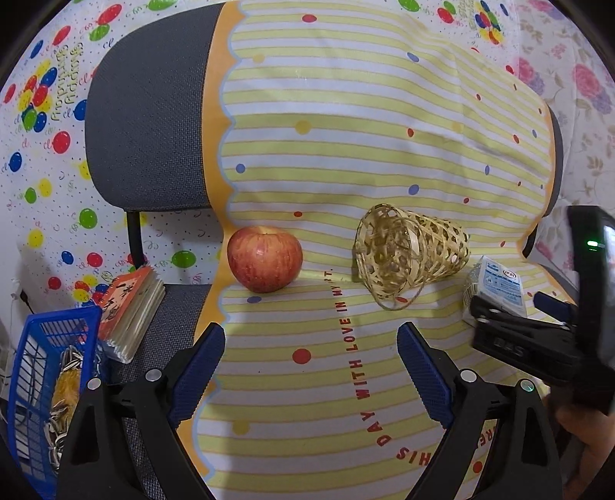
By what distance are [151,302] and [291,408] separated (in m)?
0.171

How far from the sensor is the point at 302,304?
0.231m

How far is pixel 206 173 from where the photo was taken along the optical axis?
8.30 inches

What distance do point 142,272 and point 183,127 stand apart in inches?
6.19

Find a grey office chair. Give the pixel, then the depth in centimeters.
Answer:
(146, 115), 16.9 centimeters

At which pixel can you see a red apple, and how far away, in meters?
(264, 259), 0.223 meters

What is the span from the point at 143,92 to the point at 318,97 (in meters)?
0.190

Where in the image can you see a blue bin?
[42,369]

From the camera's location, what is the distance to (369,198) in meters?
0.240

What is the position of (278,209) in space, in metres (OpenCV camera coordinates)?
(-0.033, -0.056, 0.248)

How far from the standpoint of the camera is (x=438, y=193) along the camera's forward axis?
253 mm

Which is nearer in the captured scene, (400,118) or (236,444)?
(236,444)

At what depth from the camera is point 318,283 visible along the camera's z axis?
0.266m

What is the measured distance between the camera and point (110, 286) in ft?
0.663

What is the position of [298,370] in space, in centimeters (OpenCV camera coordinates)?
(-0.8, 8.4, 17.1)

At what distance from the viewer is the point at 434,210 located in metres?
0.268

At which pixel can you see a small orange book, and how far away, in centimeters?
[133,312], 17.2 centimeters

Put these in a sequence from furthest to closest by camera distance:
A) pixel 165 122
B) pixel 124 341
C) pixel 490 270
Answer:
pixel 490 270, pixel 165 122, pixel 124 341

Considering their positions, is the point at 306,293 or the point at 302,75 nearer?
the point at 302,75

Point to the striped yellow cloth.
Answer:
(346, 115)

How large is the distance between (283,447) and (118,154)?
0.318 meters

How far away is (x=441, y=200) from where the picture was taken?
26.0 centimetres
